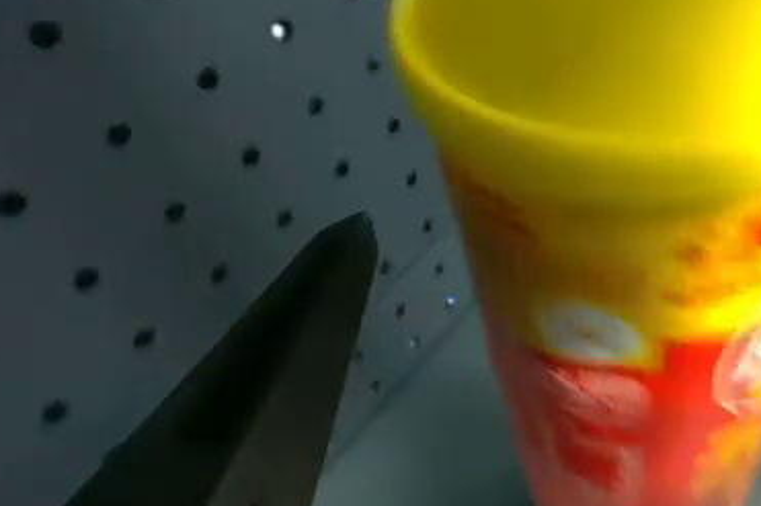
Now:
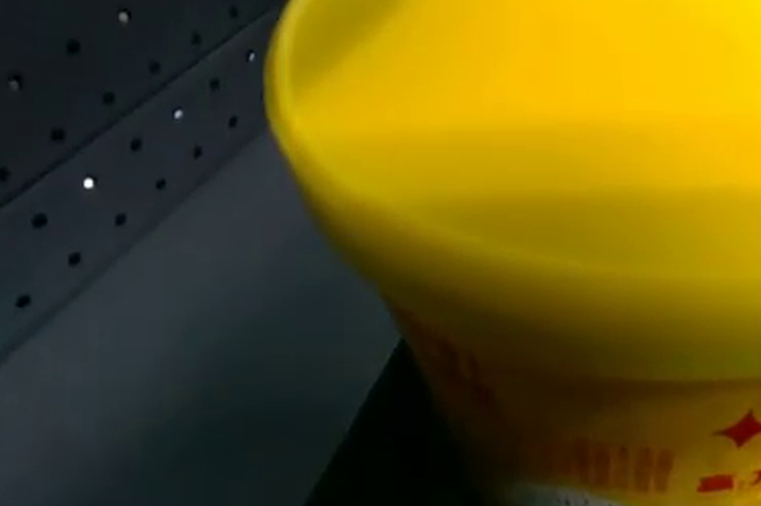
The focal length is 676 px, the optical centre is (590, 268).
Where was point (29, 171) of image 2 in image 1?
[389, 258]
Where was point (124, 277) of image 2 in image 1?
[443, 359]
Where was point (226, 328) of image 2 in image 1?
hidden
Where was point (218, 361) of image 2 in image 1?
hidden
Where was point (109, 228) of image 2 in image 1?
[434, 309]
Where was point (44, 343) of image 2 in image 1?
[378, 426]
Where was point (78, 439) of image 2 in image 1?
out of view
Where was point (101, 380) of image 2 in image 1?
[438, 475]
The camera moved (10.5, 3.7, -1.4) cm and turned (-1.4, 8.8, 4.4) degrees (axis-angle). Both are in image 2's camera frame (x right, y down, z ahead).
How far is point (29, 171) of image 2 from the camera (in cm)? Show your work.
Match in image 1: (389, 258)
Lens distortion: small
Without the rotation = (389, 258) rotated by (1.4, -8.8, -4.4) degrees = (269, 261)
Disparity in x = 269 - 29 = 240 px
Pixels from centre = 269 - 590 = -321 px
Depth = (focal length * move right - pixels from centre * move ahead) / disparity = (676 * 10.5 - (-321) * (-1.4)) / 240 = (7098 - 449.4) / 240 = 6648.6 / 240 = 27.7 cm
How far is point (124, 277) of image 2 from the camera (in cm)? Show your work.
Match in image 1: (443, 359)
Lens distortion: small
Without the rotation = (443, 359) rotated by (1.4, -8.8, -4.4) degrees = (338, 362)
Disparity in x = 338 - 124 = 214 px
Pixels from centre = 338 - 590 = -252 px
Depth = (focal length * move right - pixels from centre * move ahead) / disparity = (676 * 10.5 - (-252) * (-1.4)) / 214 = (7098 - 352.8) / 214 = 6745.2 / 214 = 31.5 cm
